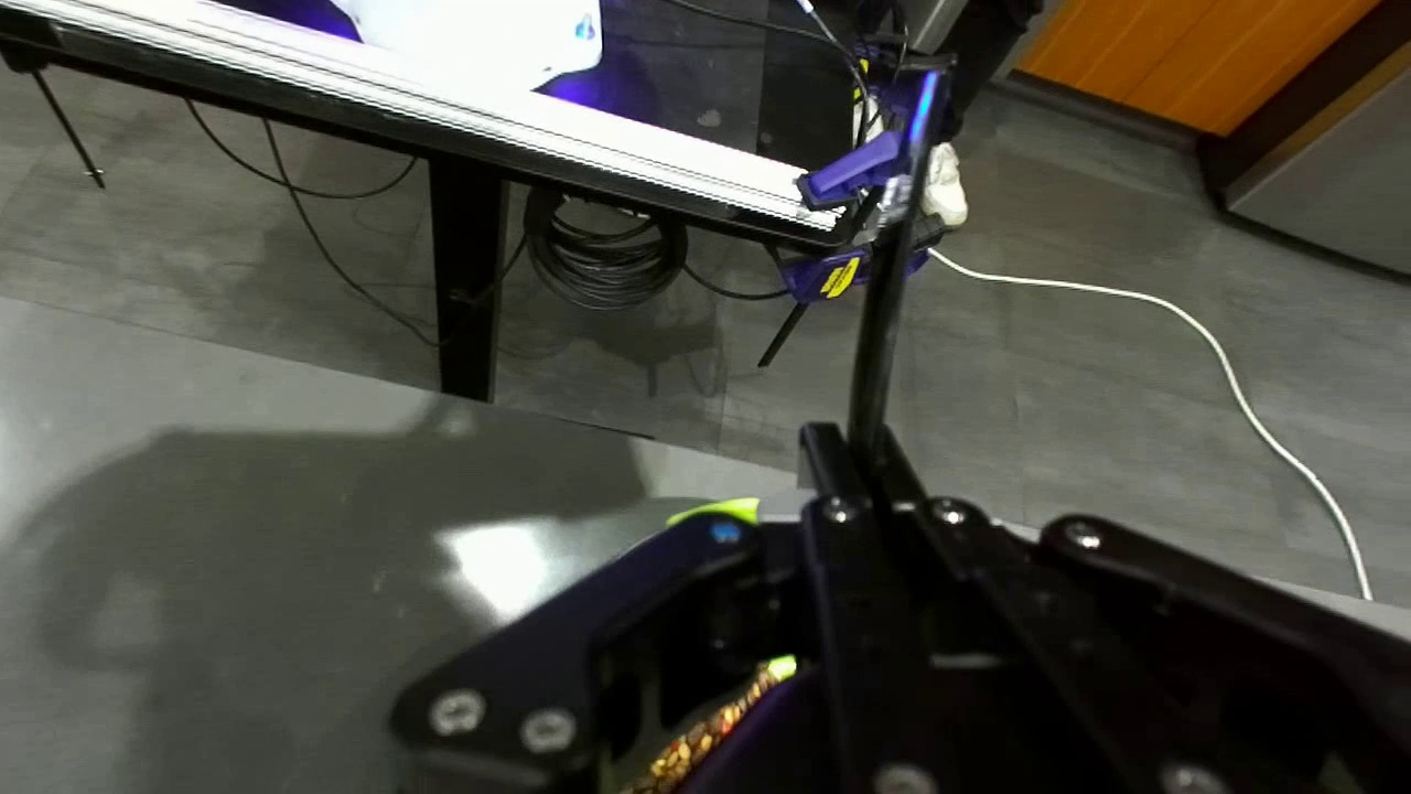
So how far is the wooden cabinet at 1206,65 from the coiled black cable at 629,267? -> The direct distance between the wooden cabinet at 1206,65 and the coiled black cable at 629,267 works out to 202.1 centimeters.
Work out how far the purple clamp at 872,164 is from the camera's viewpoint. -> Along the camera's viewing axis, the purple clamp at 872,164 is 51.5 centimeters out.
